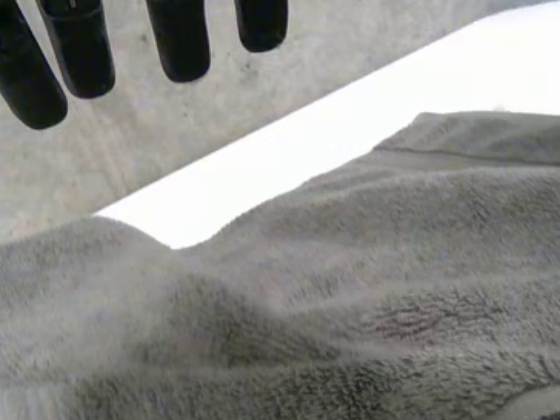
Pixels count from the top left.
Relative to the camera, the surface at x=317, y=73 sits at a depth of 83.5 centimetres.
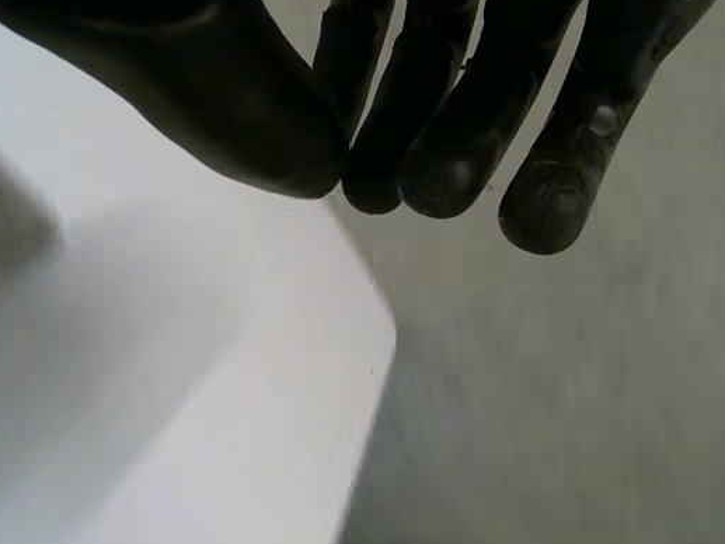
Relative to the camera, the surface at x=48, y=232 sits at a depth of 28.6 centimetres.
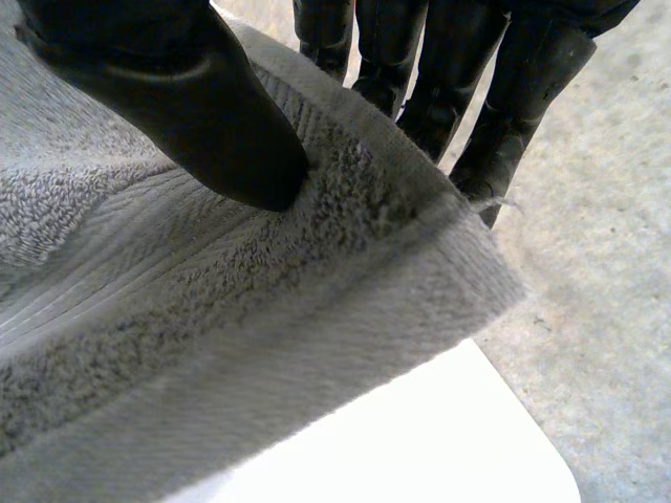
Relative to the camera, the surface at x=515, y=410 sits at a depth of 63.3 centimetres.
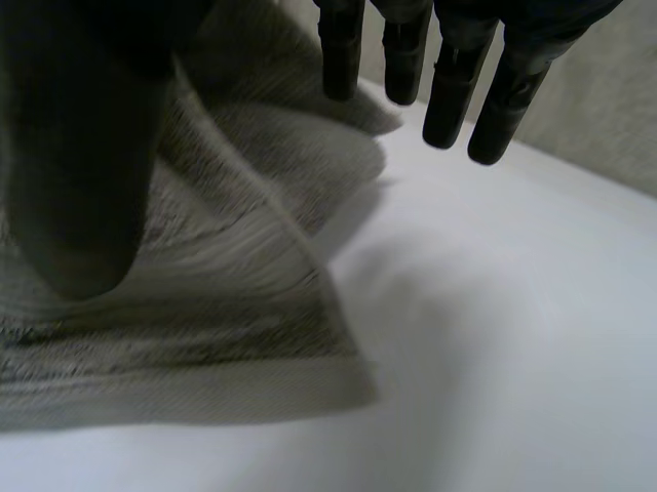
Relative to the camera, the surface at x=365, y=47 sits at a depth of 73.5 centimetres.
